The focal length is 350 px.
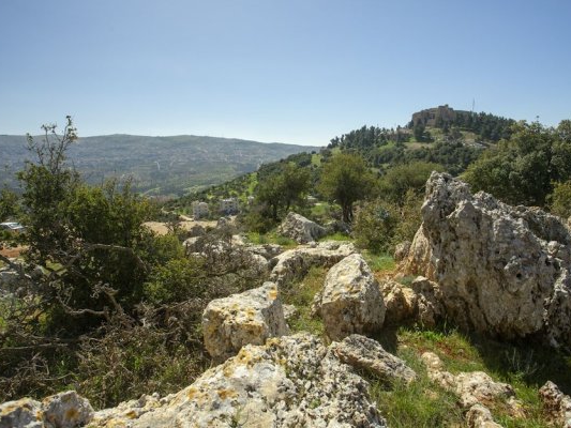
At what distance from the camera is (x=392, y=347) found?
292 inches

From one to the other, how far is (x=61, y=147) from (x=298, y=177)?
104ft

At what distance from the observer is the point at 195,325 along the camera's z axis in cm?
877

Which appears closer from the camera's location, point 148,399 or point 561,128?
point 148,399

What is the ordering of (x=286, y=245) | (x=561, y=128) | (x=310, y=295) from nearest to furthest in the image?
(x=310, y=295) → (x=286, y=245) → (x=561, y=128)

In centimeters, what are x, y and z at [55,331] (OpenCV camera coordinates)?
(-666, 340, 1023)

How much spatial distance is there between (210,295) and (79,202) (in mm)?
5491

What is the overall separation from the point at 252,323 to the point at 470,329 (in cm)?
528

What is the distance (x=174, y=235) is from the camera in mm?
13212

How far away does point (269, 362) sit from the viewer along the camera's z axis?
4161 millimetres

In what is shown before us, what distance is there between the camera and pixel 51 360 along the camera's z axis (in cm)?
887

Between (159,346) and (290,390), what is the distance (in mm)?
5124

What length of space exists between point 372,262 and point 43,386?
36.1 ft

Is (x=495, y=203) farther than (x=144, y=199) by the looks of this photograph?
No

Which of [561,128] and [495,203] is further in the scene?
[561,128]

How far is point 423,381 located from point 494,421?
1131 millimetres

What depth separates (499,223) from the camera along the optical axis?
25.1ft

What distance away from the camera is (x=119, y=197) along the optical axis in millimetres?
12060

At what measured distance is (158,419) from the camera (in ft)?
12.0

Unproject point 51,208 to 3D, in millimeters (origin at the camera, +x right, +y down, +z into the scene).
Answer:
(-7483, -185, 11337)

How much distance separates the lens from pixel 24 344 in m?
9.43

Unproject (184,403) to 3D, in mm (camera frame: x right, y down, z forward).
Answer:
(-1054, 1996, 3674)

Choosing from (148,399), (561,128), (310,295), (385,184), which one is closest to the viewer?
(148,399)
